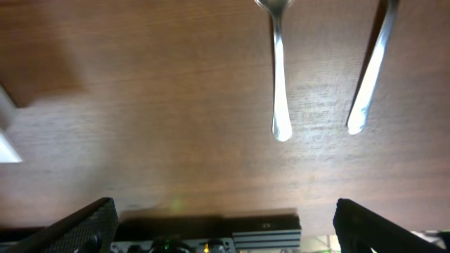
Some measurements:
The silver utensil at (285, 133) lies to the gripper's right.
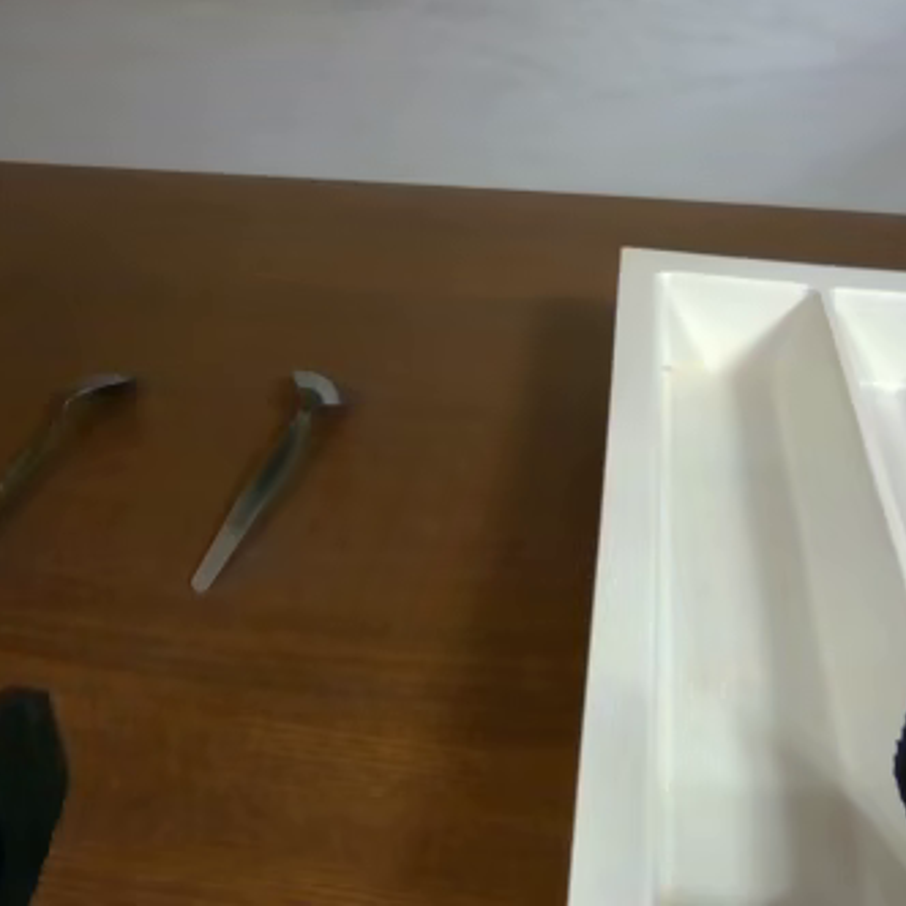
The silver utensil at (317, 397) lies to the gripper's left.
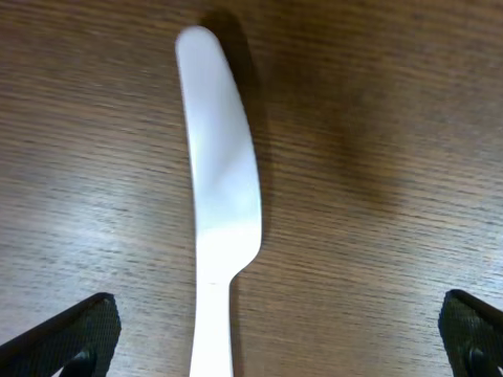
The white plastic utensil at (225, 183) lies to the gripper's left.
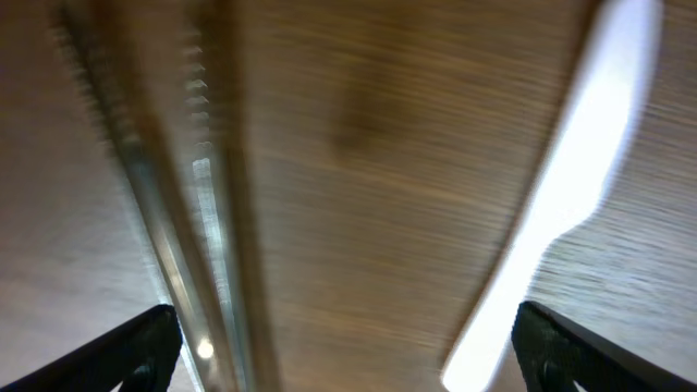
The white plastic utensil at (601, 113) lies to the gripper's right.
